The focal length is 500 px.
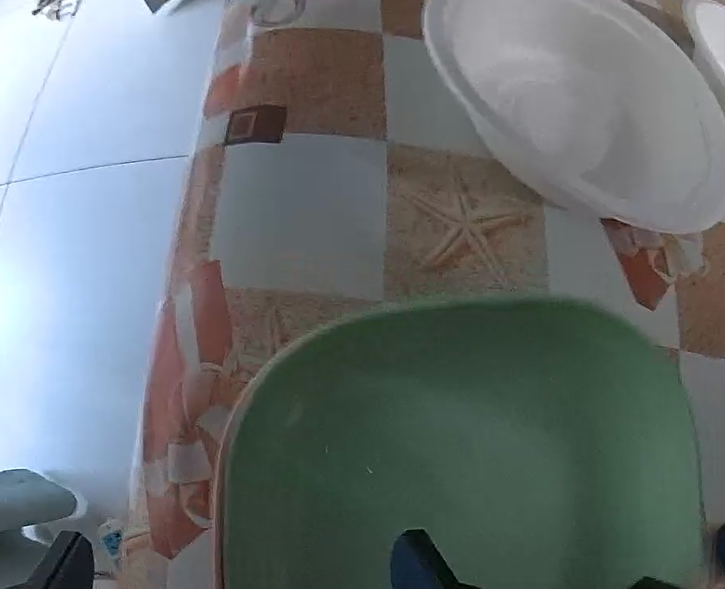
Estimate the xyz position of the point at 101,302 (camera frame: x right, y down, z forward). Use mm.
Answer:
(-411, 0, 717)

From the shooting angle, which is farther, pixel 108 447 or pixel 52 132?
pixel 52 132

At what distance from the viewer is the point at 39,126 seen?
2.747 ft

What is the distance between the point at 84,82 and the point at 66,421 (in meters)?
0.712

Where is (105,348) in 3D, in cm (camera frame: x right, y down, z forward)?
(-39.7, 7.4, 69.4)

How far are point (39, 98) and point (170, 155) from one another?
40.4 cm

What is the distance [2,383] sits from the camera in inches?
26.41

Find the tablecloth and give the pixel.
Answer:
(495, 248)

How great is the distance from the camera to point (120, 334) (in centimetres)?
70.2

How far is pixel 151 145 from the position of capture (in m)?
0.813

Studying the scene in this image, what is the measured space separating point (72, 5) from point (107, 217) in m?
0.725

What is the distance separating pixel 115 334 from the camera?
70.1cm

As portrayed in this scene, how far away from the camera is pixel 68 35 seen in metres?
0.929

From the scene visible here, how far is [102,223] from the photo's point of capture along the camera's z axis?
2.502ft

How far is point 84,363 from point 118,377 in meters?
0.066

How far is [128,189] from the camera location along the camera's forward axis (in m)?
0.783

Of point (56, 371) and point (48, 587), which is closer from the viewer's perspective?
point (48, 587)
